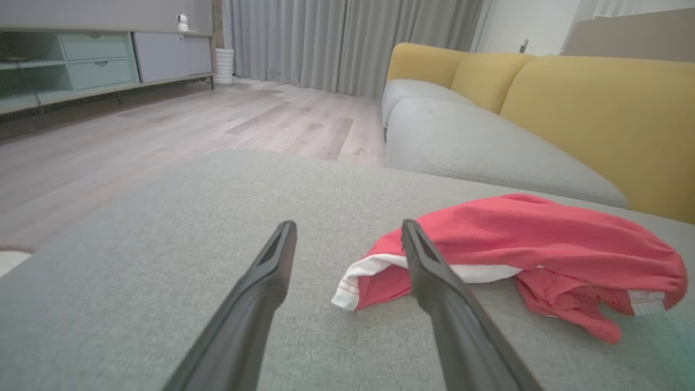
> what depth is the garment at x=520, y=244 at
Around 22.0 cm.
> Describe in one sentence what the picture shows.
Two dark gripper fingers reach over a grey upholstered surface with a red and white cloth item on it, in a living room with a yellow-backed sofa, a low cabinet and grey curtains.
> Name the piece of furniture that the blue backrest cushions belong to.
The sofa, but its backrest is yellow.
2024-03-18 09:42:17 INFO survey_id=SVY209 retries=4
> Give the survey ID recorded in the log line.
SVY209
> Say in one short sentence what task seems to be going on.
A gripper seems to be about to pick up or fold a piece of clothing.
